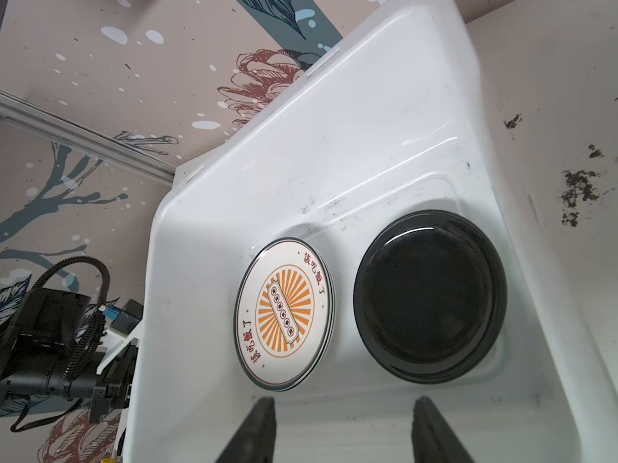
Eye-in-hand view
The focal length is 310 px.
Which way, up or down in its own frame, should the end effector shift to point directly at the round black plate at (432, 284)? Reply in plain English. In gripper coordinates, the vertical direction toward the round black plate at (432, 284) is down.
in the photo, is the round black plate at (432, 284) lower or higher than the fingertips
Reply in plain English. In the photo, the round black plate at (432, 284) appears higher than the fingertips.
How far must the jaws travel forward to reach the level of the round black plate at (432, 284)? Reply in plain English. The gripper's remaining advance to be level with the round black plate at (432, 284) is 18.5 centimeters.
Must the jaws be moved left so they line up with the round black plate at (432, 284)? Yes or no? No.
